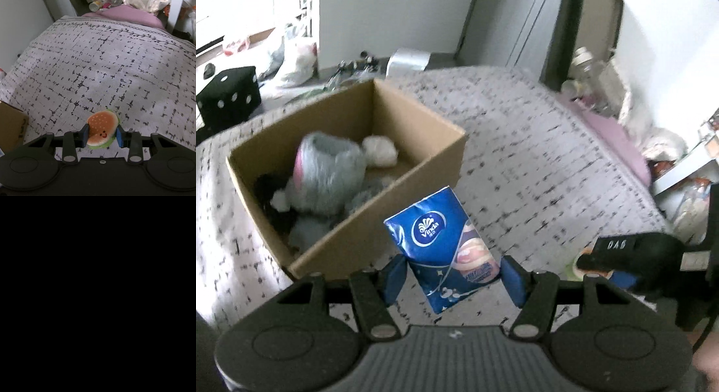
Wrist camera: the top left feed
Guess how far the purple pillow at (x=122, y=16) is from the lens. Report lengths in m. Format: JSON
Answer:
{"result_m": 0.34}
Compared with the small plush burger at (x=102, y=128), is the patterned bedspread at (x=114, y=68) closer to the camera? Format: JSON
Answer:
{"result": false}
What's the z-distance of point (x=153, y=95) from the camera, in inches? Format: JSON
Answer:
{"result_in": 7}
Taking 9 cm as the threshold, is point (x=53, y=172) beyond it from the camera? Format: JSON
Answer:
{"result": false}
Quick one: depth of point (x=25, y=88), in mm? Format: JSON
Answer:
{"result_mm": 281}
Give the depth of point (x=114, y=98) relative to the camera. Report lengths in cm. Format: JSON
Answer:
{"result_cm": 20}
